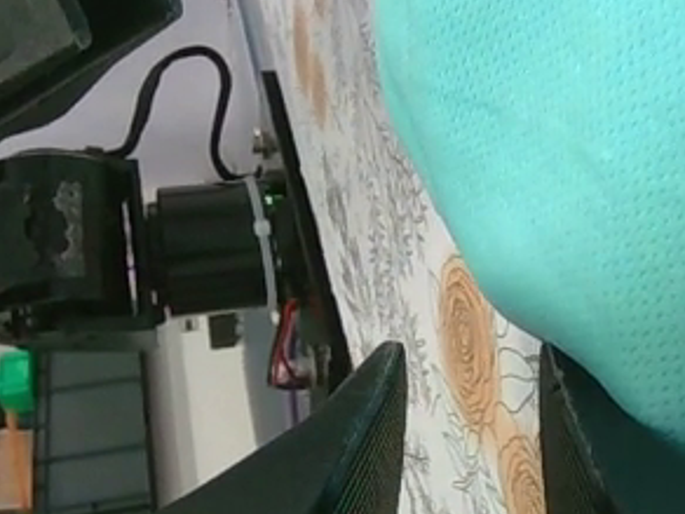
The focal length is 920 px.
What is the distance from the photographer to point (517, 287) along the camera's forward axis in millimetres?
125

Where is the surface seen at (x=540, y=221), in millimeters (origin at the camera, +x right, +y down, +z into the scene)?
(26, -5, 117)

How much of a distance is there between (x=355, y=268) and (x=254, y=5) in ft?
0.905

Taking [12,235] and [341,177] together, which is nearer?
[341,177]

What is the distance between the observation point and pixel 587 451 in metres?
0.094

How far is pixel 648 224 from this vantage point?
0.096 m

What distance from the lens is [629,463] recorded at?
0.091 meters

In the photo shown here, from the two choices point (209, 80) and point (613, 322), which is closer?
point (613, 322)

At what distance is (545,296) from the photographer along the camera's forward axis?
11.8cm

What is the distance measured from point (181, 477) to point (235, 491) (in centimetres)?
265.1

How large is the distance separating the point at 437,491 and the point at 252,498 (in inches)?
6.39

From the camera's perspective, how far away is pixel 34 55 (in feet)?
0.514

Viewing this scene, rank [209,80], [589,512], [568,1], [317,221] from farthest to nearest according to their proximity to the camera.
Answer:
1. [209,80]
2. [317,221]
3. [568,1]
4. [589,512]

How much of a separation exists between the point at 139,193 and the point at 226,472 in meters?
0.352

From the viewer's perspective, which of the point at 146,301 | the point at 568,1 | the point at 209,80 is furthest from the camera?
the point at 209,80

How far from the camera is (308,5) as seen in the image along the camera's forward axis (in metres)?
0.360

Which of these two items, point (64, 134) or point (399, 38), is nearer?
point (399, 38)

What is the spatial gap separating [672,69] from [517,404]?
9.8cm

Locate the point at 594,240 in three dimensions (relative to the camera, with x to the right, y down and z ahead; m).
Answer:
(0.030, -0.002, 0.106)

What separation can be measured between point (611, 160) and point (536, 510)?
0.091m

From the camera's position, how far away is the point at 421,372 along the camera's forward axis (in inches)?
9.63

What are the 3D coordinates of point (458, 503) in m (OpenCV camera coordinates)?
(0.028, 0.060, 0.222)

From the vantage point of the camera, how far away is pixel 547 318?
0.119 metres
